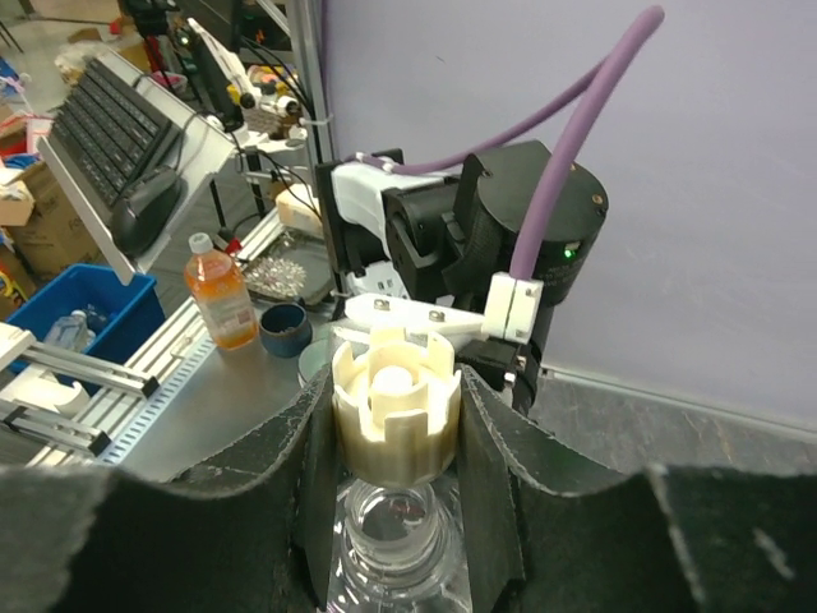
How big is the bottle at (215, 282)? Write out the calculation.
Physical size ~ 19.7 cm
Edge pixels: (194, 234), (243, 343)
Size in pixels = sqrt((243 - 194)**2 + (343 - 234)**2) = 120 px
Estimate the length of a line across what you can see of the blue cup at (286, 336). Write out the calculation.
Physical size ~ 8.9 cm
Edge pixels: (286, 304), (286, 356)
Size in pixels = 356 - 304 = 52 px
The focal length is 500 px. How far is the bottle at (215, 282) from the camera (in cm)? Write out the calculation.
Depth = focal length * physical size / size in pixels = 500 * 19.7 / 120 = 82.1 cm
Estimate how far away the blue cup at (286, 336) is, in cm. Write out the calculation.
Depth = focal length * physical size / size in pixels = 500 * 8.9 / 52 = 85.6 cm
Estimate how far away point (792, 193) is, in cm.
56.3
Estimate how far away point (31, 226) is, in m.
2.090
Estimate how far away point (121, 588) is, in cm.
3.7
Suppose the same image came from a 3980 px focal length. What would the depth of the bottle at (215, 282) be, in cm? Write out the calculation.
Depth = focal length * physical size / size in pixels = 3980 * 19.7 / 120 = 653.4 cm
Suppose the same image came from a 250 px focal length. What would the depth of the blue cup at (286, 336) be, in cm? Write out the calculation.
Depth = focal length * physical size / size in pixels = 250 * 8.9 / 52 = 42.8 cm
